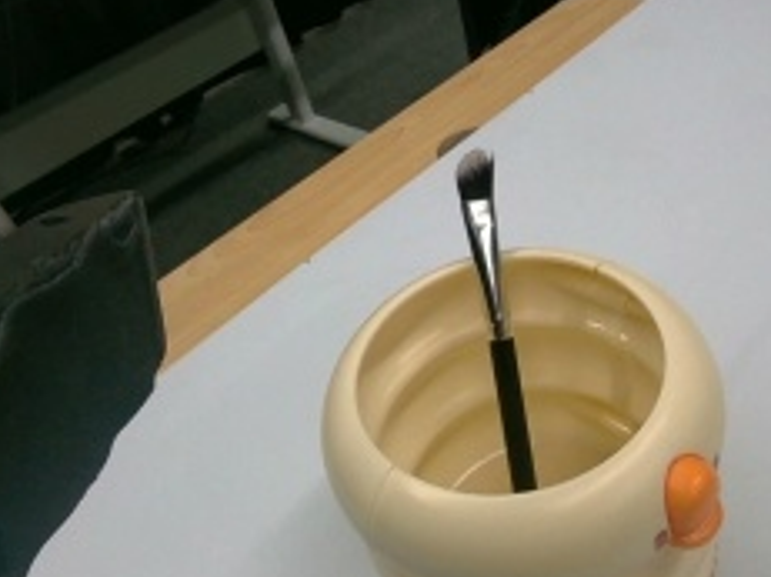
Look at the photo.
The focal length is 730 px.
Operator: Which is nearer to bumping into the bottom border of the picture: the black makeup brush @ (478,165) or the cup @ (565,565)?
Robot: the cup
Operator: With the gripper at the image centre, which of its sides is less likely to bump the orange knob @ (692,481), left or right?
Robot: left
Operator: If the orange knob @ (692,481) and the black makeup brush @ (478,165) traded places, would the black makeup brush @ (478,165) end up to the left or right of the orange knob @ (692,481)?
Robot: right
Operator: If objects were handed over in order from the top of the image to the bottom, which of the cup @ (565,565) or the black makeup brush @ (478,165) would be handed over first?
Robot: the black makeup brush
